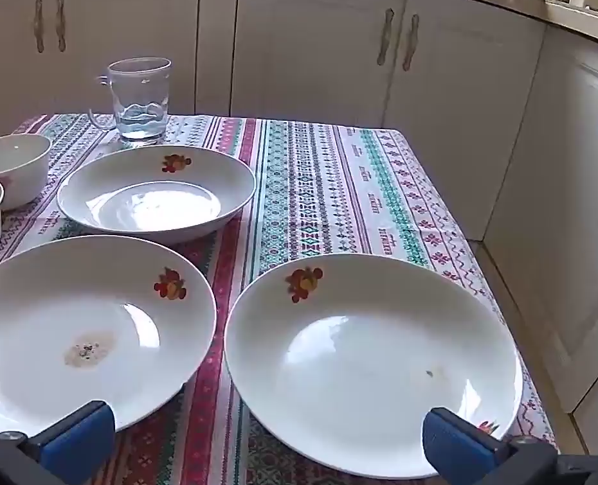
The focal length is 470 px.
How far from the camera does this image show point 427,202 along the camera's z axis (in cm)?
50.7

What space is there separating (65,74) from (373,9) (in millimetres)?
762

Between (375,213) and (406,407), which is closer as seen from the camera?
(406,407)

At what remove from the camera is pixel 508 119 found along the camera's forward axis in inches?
45.82

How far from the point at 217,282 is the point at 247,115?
0.872 meters

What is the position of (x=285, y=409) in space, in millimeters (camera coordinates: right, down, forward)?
(-7, 92, 254)

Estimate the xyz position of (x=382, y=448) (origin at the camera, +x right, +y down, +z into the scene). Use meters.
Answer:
(0.047, 0.111, 0.241)

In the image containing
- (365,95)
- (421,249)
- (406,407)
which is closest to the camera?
(406,407)

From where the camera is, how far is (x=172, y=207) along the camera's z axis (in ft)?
1.428

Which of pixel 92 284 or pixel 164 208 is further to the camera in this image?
pixel 164 208

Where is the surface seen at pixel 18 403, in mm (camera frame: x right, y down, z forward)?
(-164, 91, 234)

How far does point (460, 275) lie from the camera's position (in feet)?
1.314

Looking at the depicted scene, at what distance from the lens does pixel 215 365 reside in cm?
28.6

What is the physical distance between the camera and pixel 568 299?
0.916m

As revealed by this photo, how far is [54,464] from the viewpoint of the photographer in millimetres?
85

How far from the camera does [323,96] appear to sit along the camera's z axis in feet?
3.731

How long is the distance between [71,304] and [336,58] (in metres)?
0.949

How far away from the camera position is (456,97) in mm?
1137

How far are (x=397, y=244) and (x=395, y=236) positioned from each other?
0.013m

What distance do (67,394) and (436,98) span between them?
1.112 metres

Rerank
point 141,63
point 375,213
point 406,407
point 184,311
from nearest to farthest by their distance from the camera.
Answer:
point 406,407 → point 184,311 → point 375,213 → point 141,63

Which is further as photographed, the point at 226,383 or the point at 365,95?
the point at 365,95

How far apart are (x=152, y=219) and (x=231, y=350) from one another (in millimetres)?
201
